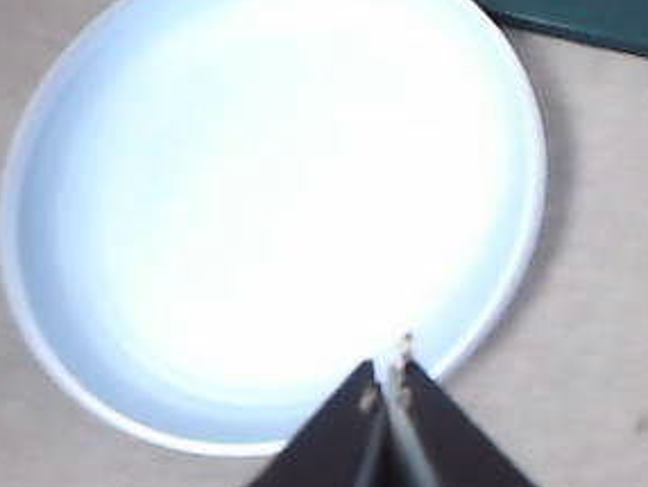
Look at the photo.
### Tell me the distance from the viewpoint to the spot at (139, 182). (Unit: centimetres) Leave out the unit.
40.3

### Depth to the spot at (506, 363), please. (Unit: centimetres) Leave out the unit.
34.7

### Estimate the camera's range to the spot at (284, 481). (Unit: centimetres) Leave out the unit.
9.7

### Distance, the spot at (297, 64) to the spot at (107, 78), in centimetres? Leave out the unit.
7.8

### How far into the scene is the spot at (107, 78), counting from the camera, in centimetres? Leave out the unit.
41.6

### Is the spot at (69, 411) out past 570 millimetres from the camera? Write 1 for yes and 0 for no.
0

